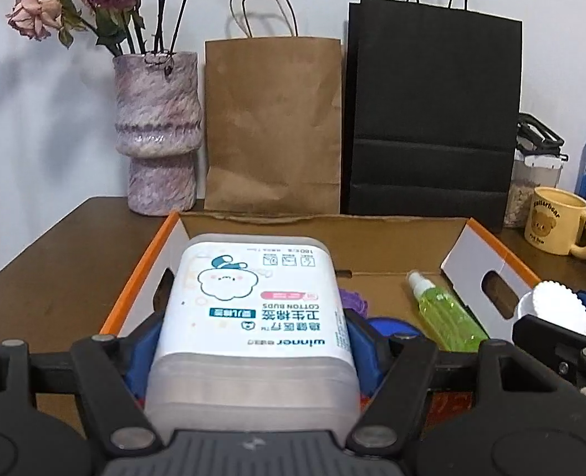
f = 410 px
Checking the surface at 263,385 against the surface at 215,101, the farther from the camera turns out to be the surface at 215,101.
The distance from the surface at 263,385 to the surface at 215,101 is 0.569 metres.
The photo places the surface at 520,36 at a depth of 0.491 metres.
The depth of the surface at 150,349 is 0.116 metres.
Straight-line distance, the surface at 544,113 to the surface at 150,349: 0.788 metres.
